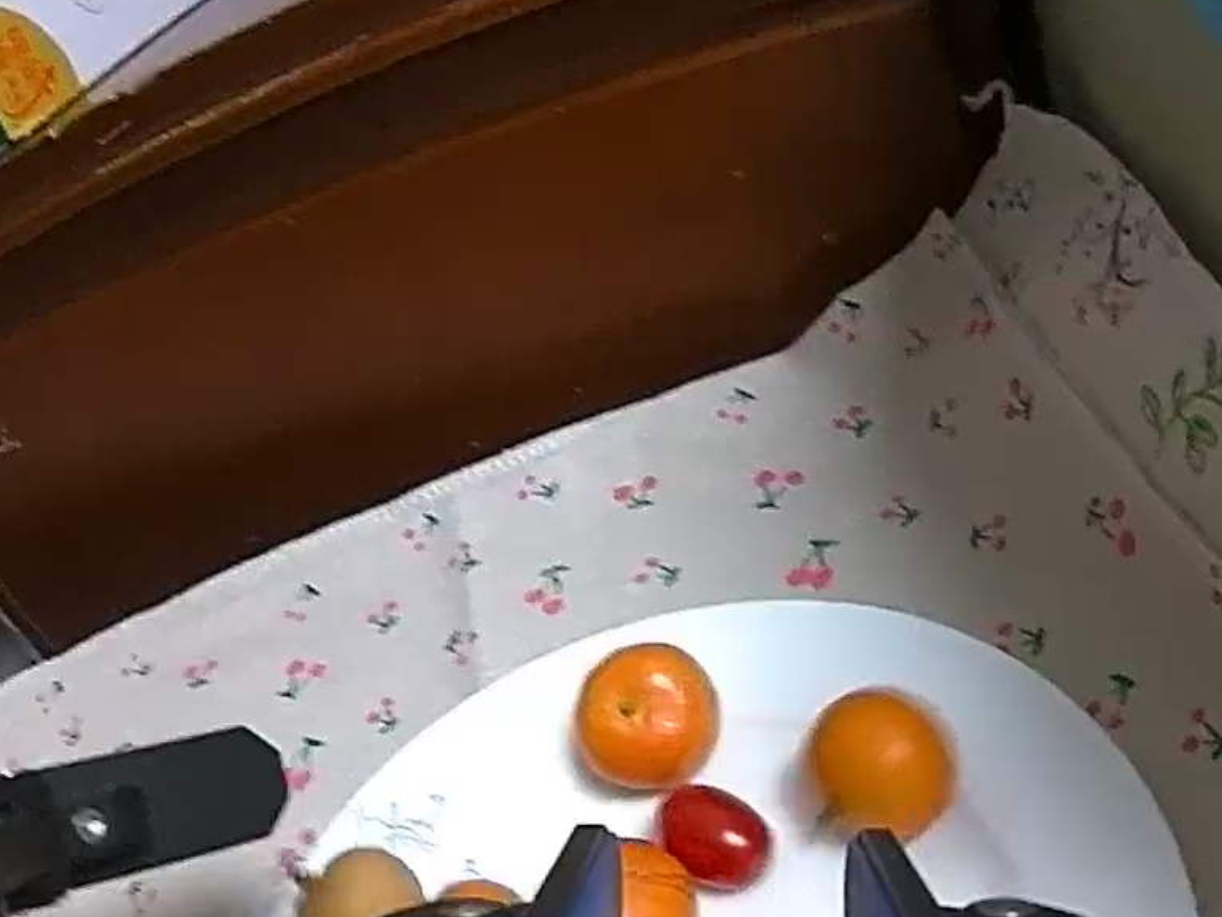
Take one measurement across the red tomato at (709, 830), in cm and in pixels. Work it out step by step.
Real size ≈ 2.6 cm
Endpoints: (671, 792), (757, 878)
Apparent size = √((757 - 671)² + (878 - 792)²) = 122 px
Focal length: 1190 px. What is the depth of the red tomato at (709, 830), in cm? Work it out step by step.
Depth = focal length · real size / apparent size = 1190 · 2.6 / 122 = 25.4 cm
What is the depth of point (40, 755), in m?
0.357
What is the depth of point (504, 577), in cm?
34.7
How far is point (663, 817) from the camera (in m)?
0.245
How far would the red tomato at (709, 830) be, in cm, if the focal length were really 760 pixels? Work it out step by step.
Depth = focal length · real size / apparent size = 760 · 2.6 / 122 = 16.2 cm
